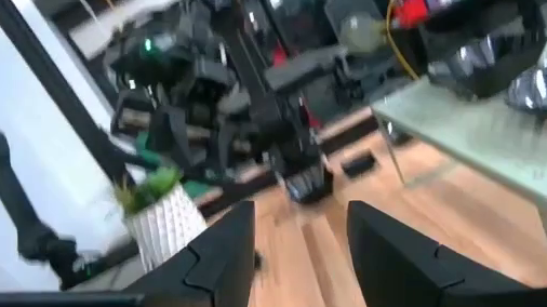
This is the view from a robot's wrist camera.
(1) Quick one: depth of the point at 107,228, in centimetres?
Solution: 310.5 centimetres
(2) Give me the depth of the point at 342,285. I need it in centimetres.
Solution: 41.4 centimetres
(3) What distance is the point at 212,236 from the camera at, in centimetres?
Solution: 7.9 centimetres
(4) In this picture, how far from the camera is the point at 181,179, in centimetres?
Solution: 72.5 centimetres
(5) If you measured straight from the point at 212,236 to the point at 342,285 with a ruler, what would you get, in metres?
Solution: 0.374 metres
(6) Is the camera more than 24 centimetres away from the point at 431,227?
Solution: yes
